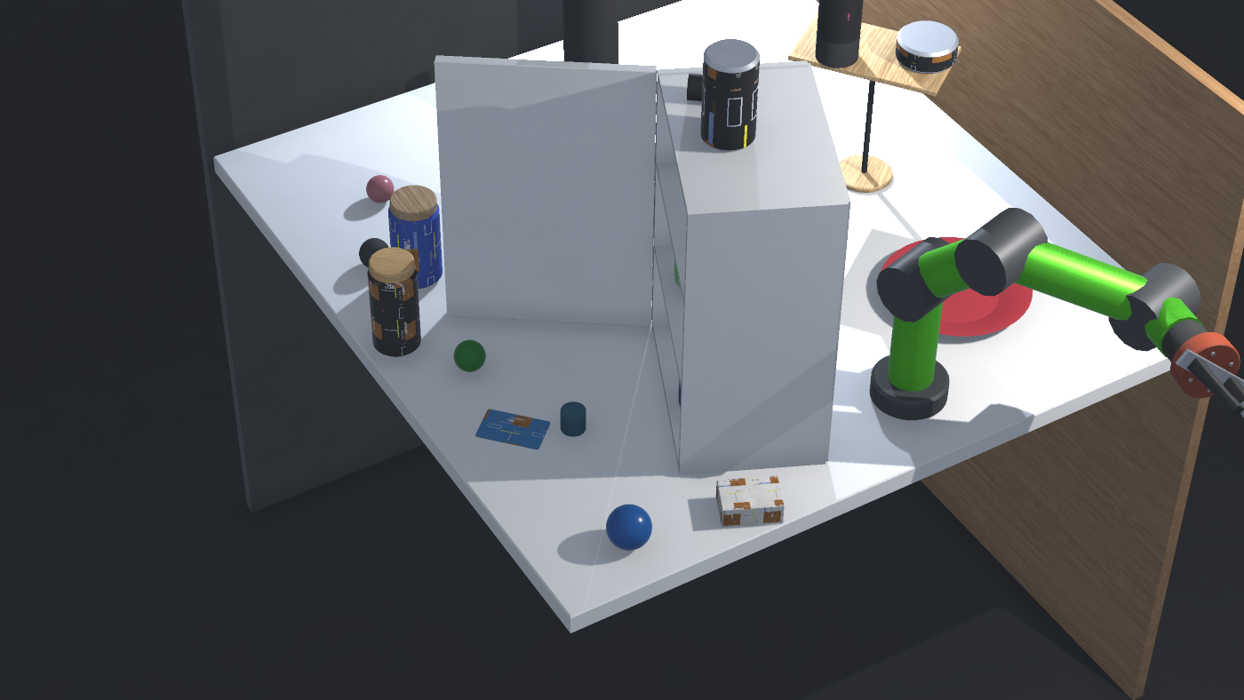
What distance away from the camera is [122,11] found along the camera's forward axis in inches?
205.94

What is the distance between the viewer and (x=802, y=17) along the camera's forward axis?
12.939ft

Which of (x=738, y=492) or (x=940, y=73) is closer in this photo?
(x=738, y=492)

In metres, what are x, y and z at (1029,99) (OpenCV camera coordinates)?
(0.576, -0.355, 3.554)

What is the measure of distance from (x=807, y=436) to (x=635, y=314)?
1.120ft

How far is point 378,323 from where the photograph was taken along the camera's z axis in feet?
10.852

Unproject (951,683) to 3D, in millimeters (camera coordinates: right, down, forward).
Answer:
(509, 516, 3890)

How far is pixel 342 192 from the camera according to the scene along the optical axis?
360.6 cm

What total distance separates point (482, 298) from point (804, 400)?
0.504 metres

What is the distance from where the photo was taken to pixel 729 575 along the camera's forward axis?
13.307 feet

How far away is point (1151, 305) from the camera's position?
118.59 inches

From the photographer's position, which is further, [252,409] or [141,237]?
[141,237]

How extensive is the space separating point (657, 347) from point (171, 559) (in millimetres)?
1114

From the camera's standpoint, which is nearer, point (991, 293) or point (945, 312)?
point (991, 293)

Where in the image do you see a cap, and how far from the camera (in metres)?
(573,418), 3.213 metres

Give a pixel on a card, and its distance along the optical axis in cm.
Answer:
(513, 429), 324.2 cm

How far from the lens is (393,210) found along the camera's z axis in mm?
3369

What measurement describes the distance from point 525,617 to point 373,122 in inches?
32.74

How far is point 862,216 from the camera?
3.575 m
